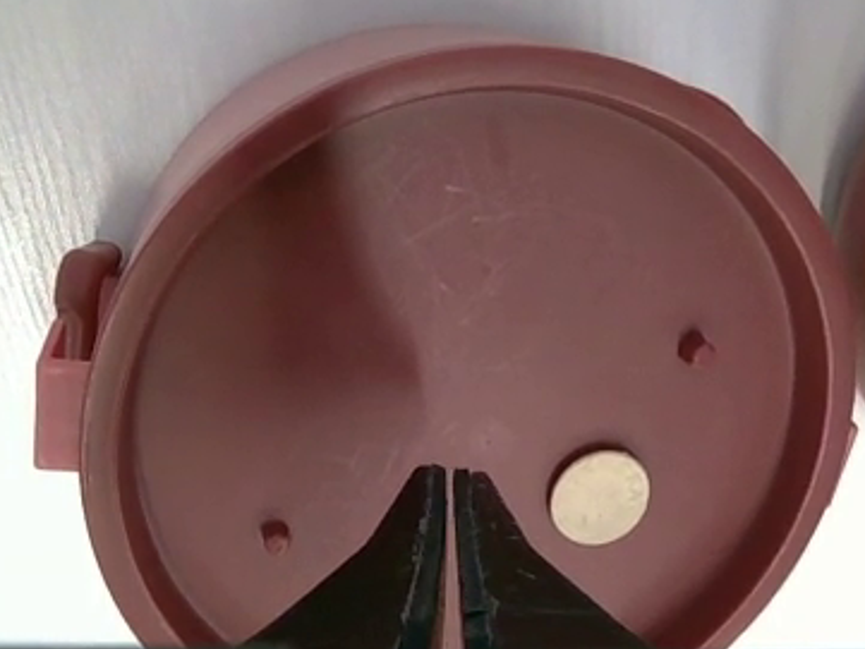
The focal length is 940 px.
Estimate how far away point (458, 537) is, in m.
0.12
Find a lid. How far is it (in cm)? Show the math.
Location: (509, 262)
Edge pixels: (98, 340), (848, 350)
Apparent span = sqrt((848 - 98)**2 + (350 - 340)**2) = 750 px
Actual span ~ 13.7 cm
Distance from the camera = focal length * actual span / apparent span = 940 * 13.7 / 750 = 17.2 cm
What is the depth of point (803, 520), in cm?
19.4
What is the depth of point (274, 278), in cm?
15.6
